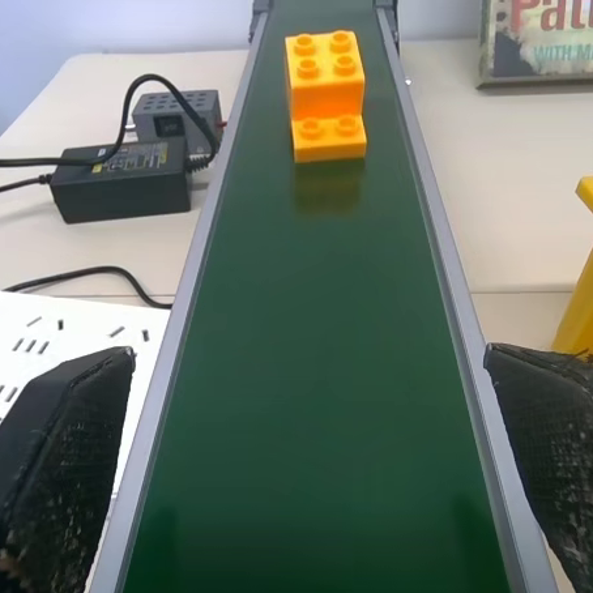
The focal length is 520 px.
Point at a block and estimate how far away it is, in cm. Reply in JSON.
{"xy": [325, 79], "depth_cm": 22.4}
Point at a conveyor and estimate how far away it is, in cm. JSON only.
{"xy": [320, 391], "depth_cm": 13.9}
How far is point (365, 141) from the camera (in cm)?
22.9
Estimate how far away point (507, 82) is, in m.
0.461
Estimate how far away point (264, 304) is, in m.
0.168
